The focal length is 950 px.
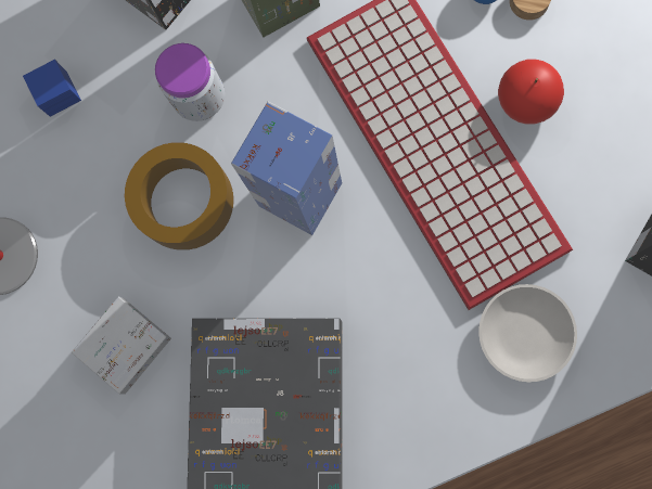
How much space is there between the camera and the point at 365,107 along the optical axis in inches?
41.47

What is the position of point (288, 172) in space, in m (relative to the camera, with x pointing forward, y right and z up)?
(0.860, -0.034, 0.065)

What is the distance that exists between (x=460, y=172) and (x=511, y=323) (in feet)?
0.565

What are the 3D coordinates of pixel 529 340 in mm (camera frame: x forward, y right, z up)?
(1014, 218, -103)

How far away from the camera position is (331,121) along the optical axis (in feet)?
3.513

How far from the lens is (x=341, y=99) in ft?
3.525

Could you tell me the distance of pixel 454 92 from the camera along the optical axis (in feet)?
3.445

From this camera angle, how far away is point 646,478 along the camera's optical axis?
1.857 m

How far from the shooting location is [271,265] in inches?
41.29

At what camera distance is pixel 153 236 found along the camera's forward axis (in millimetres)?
1013

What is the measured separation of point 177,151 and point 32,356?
0.910ft

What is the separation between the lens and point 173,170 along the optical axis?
1071 mm
